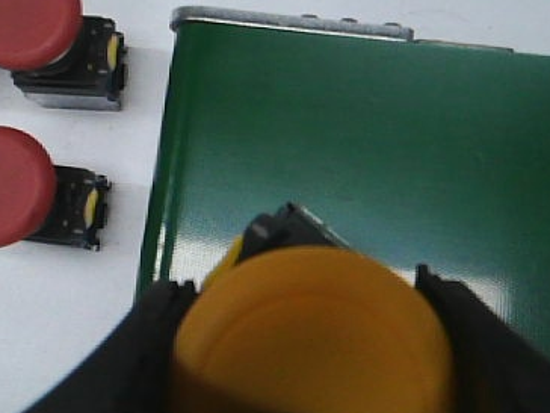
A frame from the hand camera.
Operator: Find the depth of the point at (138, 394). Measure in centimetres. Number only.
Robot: 9.0
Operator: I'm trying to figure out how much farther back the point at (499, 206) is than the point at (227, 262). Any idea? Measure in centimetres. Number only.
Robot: 7.4
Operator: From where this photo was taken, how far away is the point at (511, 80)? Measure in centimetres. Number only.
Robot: 23.6
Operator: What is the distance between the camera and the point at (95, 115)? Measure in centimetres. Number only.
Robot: 31.3
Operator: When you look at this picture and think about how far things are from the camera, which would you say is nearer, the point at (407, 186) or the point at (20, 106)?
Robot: point at (407, 186)
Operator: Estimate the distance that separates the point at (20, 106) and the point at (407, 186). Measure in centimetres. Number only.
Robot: 17.3
